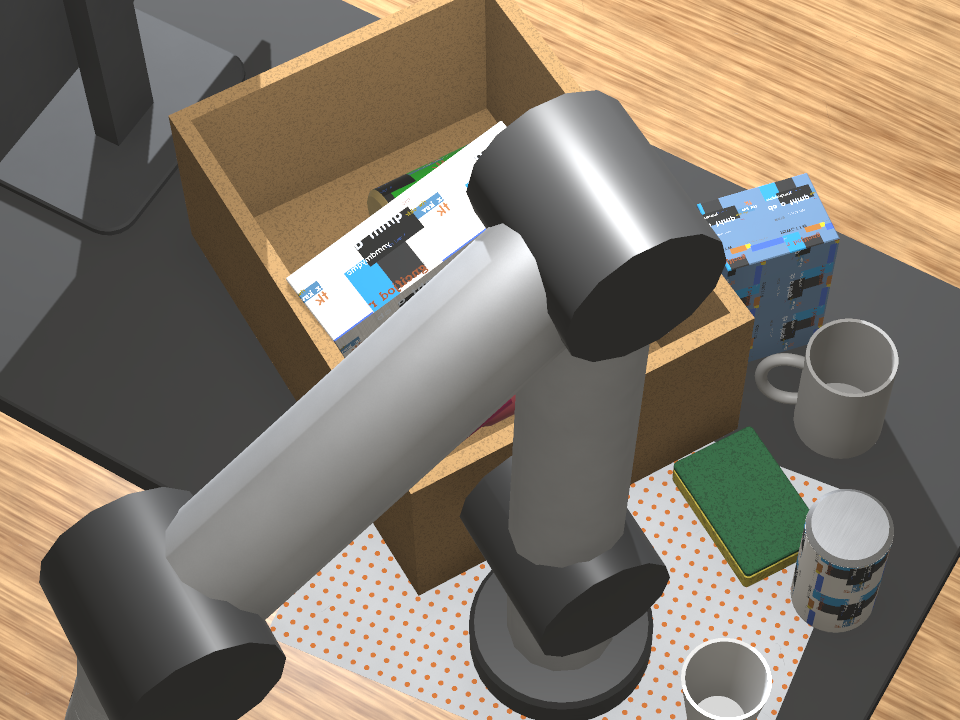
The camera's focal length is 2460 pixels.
Query: How far do you reckon the can at <841, 560> is from the surface at <427, 620>? Answer in meters. A rough figure will do. Leave out the unit.
Result: 0.3
Query: Depth of the mug at <845, 369> from the viewer? Answer in meters. A rough figure will do. Leave out the unit.
Result: 2.0
Query: How far from the camera would you say the box at <777, 259> is? Answer in meters. A rough figure will do. Leave out the unit.
Result: 1.9
Query: How far does the camera sit from the surface at <405, 0>? Answer in meters. A rough figure will do. Leave out the unit.
Result: 3.5
